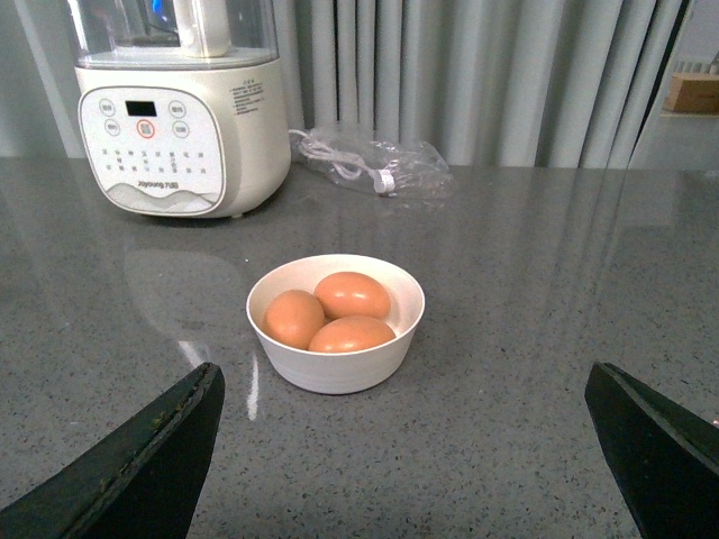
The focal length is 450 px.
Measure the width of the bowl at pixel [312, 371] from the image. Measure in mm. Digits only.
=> 112
